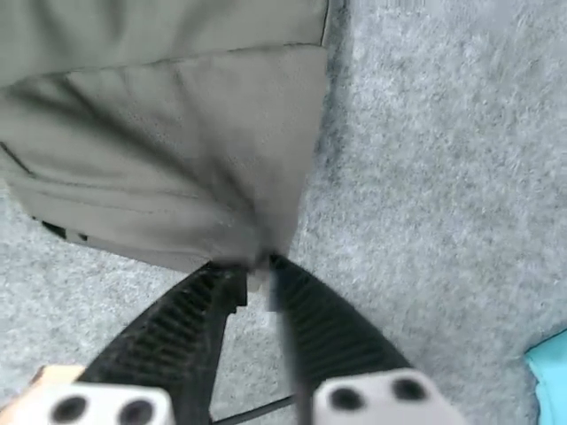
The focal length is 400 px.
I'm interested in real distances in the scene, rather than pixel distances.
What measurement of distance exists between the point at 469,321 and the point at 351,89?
12.9 cm

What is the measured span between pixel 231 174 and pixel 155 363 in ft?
0.313

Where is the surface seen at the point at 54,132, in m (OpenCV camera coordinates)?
(-0.087, -0.029, 0.157)

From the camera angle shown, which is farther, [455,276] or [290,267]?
[455,276]

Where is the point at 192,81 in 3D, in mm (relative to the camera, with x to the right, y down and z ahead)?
(-34, -51, 161)

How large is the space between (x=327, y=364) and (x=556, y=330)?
182 millimetres

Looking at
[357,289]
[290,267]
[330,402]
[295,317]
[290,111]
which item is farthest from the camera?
[357,289]

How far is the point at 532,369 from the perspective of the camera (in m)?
0.196

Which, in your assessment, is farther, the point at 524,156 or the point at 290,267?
the point at 524,156

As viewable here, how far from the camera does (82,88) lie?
161mm

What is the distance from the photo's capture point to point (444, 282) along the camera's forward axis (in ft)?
0.643

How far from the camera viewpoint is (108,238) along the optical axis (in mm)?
167

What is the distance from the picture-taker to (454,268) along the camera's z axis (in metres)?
0.194

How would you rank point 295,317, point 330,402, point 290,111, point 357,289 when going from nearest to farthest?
point 330,402, point 295,317, point 290,111, point 357,289

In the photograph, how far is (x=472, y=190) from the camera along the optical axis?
0.186 meters

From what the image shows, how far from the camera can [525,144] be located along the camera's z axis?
182 mm

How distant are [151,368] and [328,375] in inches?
1.44

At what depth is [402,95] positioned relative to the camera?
0.173 m

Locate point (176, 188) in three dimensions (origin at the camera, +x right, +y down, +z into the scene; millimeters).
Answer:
(-41, -8, 162)

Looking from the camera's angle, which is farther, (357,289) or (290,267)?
(357,289)

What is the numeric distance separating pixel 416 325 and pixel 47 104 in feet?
0.632

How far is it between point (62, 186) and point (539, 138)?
8.16 inches

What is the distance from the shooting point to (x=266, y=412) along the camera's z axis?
0.675 ft
